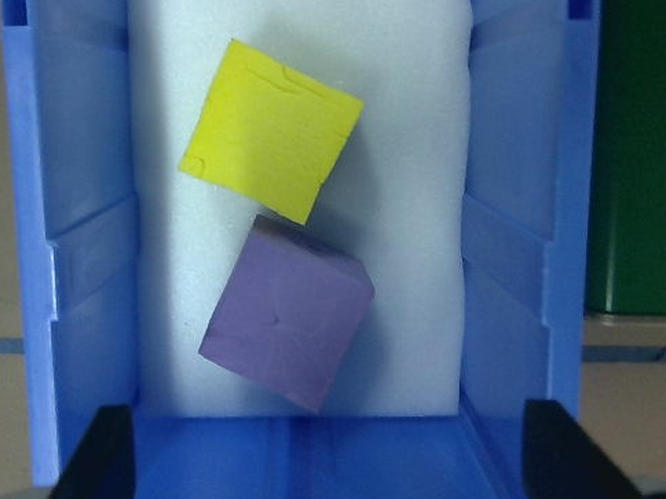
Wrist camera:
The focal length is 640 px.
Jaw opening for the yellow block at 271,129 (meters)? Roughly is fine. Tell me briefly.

To grasp the yellow block at 271,129, the gripper must open about 0.06m.

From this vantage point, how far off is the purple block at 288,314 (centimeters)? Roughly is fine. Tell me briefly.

The purple block at 288,314 lies at roughly 27cm from the camera.

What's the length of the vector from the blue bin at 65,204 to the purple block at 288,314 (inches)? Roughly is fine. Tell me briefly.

The blue bin at 65,204 and the purple block at 288,314 sit about 4in from each other.

